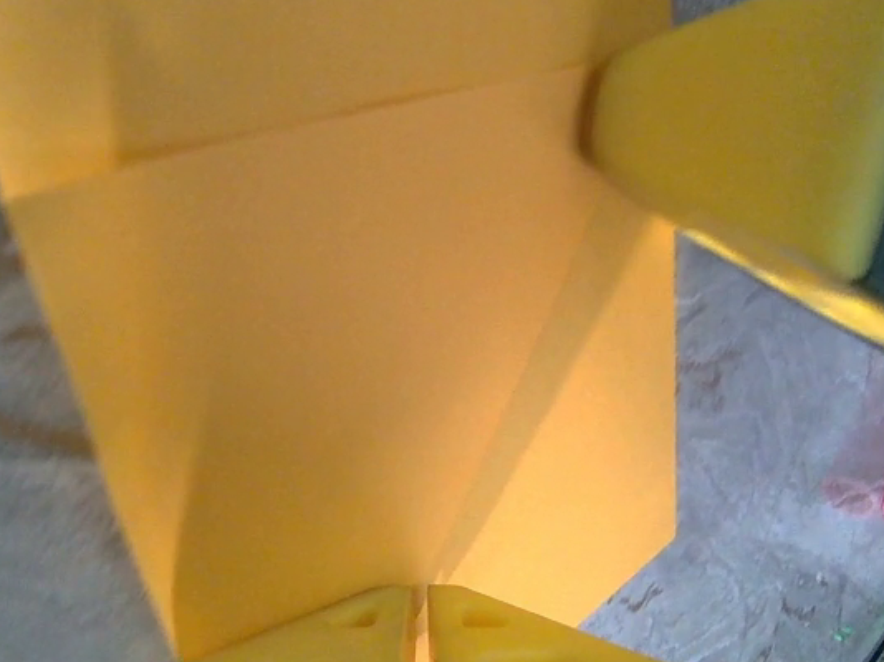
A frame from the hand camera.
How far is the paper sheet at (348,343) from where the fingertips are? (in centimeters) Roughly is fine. approx. 4 centimeters
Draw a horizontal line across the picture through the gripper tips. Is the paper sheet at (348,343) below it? no
